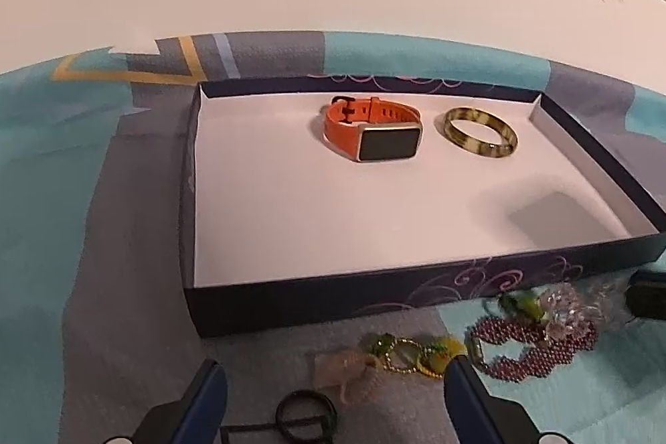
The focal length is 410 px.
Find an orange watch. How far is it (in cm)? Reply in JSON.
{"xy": [369, 130], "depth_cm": 23.7}
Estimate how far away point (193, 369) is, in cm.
15.1
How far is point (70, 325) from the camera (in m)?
0.154
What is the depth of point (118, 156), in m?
0.240
